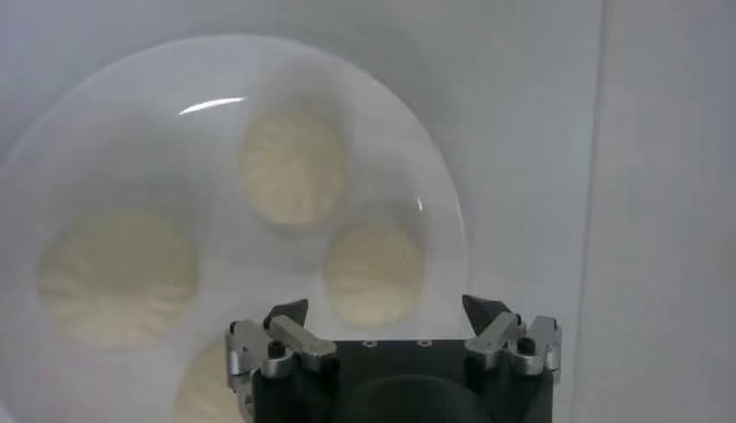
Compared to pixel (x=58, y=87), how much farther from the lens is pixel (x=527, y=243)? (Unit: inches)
approximately 5.7 inches
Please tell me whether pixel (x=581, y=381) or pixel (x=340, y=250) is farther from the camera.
pixel (x=581, y=381)
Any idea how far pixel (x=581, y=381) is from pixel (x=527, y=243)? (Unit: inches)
approximately 6.6 inches
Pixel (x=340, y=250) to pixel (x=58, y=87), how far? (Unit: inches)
approximately 8.2 inches
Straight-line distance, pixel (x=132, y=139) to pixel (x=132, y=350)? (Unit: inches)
approximately 5.3 inches
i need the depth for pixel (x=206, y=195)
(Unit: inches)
approximately 10.1 inches
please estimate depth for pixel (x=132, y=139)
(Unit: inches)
approximately 9.1 inches
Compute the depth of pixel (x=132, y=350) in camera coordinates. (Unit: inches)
approximately 9.5 inches
